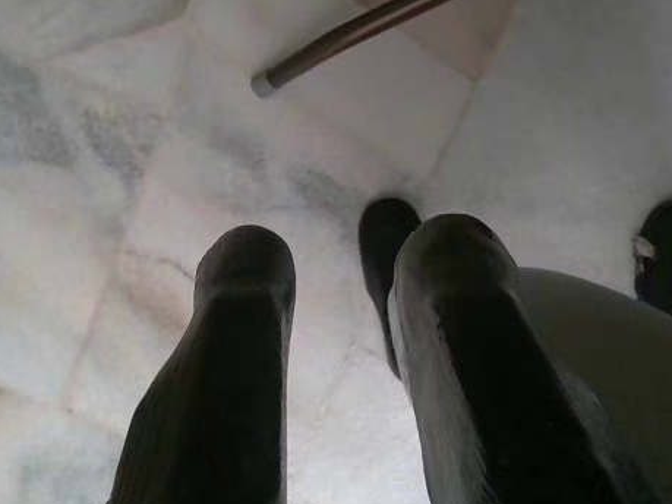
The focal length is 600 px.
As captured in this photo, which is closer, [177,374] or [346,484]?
[177,374]

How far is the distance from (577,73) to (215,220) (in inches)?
14.56

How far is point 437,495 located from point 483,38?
53.7 cm

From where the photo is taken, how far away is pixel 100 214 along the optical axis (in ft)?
1.93

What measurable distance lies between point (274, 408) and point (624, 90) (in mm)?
589

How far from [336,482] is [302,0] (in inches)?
18.73

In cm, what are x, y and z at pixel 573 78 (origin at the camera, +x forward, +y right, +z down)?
(56.0, 22.0, -16.2)

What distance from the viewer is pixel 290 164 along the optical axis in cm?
57.7

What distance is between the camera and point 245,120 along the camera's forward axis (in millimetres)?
573

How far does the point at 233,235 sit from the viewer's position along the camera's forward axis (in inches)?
3.85

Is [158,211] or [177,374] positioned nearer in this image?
[177,374]

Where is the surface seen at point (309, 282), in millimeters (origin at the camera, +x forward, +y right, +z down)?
(590, -26, 29)

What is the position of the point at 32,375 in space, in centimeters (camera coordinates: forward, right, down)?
(61.0, -31.7, 12.9)

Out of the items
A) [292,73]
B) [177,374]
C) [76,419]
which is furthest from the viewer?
[76,419]

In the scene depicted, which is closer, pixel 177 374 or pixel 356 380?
pixel 177 374

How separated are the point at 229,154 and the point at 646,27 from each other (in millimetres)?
406

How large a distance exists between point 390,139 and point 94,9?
12.48 inches

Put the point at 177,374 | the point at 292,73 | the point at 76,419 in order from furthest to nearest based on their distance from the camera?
1. the point at 76,419
2. the point at 292,73
3. the point at 177,374

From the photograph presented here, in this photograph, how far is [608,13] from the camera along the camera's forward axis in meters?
0.55

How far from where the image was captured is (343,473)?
24.00 inches

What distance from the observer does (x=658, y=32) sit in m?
0.55

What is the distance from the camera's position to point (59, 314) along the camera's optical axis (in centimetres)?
60.2

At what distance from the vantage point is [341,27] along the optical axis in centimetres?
51.5
